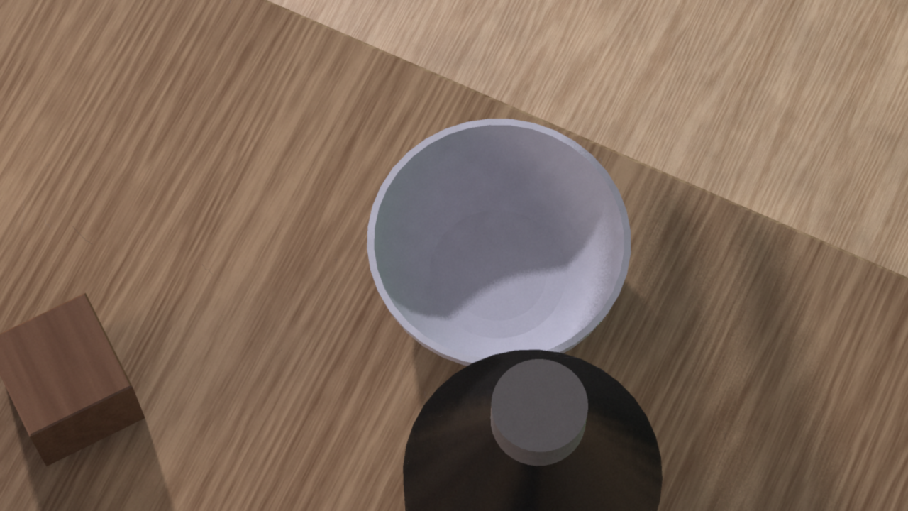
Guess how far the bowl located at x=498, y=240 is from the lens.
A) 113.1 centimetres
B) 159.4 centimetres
A)

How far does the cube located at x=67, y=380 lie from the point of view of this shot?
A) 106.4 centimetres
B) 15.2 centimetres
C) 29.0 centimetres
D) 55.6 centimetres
A)

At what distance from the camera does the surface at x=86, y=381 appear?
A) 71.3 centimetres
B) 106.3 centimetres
B)

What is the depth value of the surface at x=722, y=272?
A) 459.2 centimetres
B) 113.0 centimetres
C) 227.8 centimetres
B)

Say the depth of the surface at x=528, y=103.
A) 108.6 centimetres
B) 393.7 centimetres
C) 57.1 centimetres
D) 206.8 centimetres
D)

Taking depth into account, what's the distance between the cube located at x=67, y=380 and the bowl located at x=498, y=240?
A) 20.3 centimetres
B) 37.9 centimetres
A)

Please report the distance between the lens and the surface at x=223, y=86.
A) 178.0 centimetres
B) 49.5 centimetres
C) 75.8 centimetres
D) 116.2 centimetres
D)

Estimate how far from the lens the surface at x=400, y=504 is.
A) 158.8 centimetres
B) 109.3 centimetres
B)

